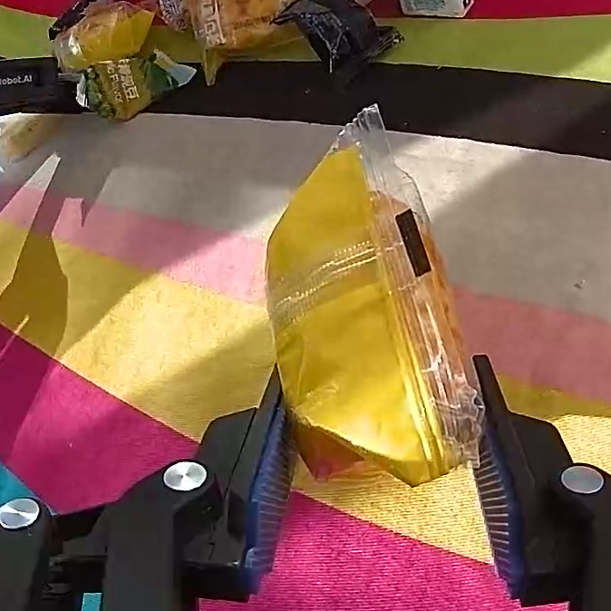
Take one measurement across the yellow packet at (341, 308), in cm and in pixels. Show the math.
Real size: about 3.5 cm
Opposite edges: (271, 326), (446, 282)
Size in the image = sqrt((446 - 271)^2 + (326 - 282)^2) = 180 px
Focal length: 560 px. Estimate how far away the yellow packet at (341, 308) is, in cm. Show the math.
Distance = focal length * real size / size in the image = 560 * 3.5 / 180 = 10.9 cm
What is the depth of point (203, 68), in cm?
28.1
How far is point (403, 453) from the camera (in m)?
0.09
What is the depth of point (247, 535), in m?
0.07
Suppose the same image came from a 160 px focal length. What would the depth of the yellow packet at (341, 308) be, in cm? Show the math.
Distance = focal length * real size / size in the image = 160 * 3.5 / 180 = 3.1 cm
